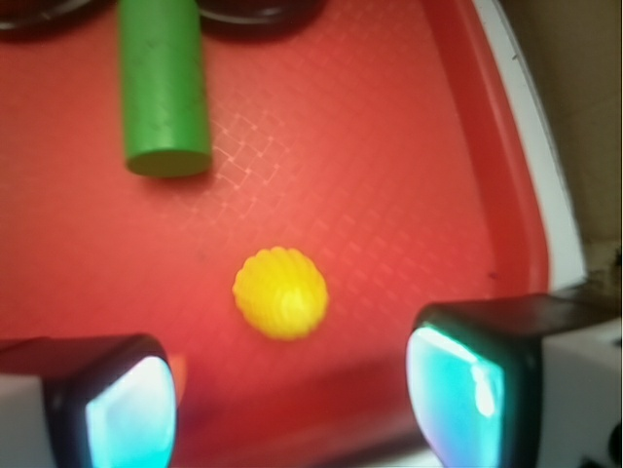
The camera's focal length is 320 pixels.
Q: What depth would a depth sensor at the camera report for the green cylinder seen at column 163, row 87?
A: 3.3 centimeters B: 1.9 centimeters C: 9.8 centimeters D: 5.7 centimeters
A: C
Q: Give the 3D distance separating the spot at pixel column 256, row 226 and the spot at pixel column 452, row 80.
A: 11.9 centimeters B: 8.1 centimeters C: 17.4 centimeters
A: A
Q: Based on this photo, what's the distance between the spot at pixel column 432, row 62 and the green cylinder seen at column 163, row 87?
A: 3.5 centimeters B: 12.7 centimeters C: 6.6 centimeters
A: B
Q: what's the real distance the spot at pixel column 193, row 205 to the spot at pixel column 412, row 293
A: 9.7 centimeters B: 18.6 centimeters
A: A
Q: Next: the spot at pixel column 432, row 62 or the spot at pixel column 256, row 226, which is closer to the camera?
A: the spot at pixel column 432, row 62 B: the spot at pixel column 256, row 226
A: B
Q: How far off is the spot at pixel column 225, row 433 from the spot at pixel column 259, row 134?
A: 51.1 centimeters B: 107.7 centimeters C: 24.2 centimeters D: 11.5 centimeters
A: D
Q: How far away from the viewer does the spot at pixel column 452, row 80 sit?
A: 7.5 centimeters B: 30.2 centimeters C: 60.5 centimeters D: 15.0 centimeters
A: D
